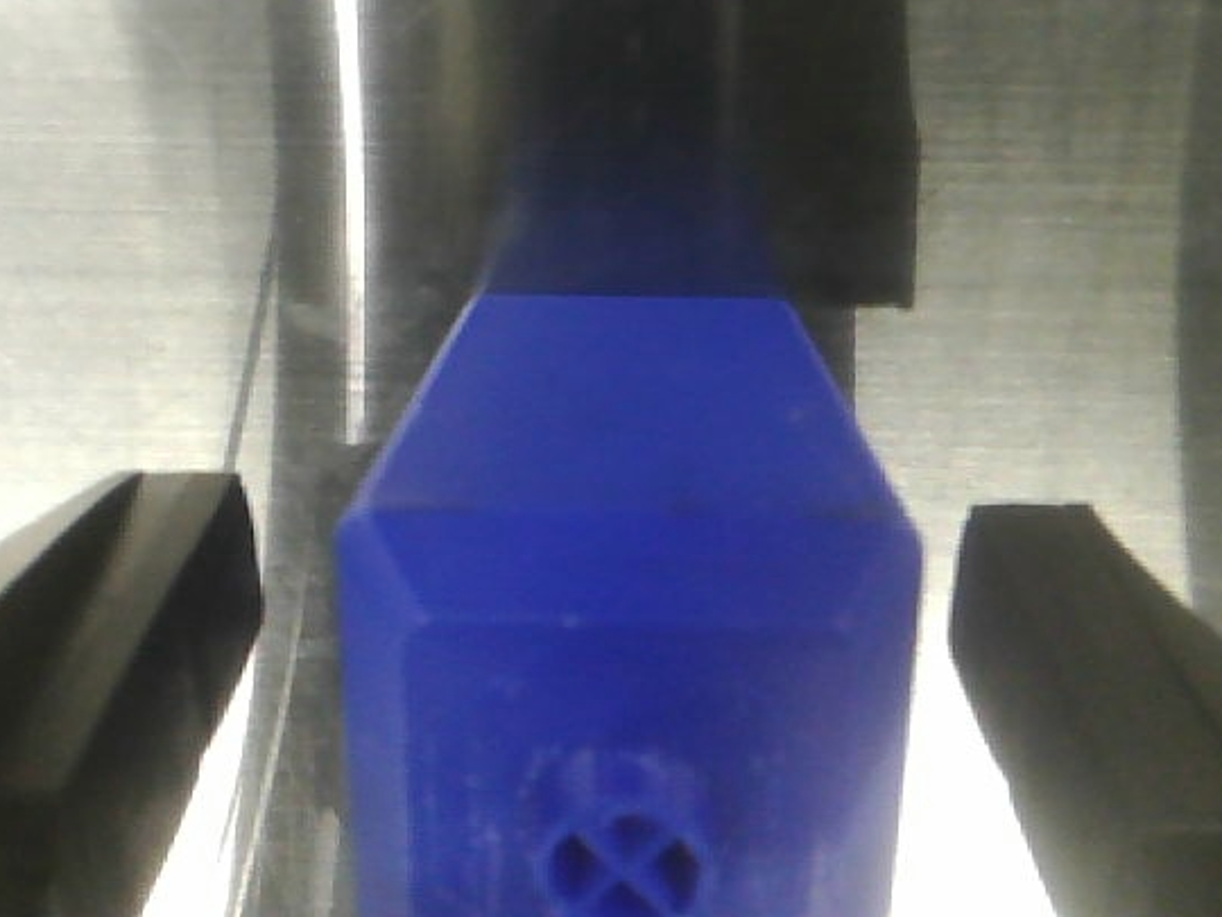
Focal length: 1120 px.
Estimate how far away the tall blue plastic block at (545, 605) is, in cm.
8.4
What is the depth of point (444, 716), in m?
0.081
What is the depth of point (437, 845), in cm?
8.3
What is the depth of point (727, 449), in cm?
9.7
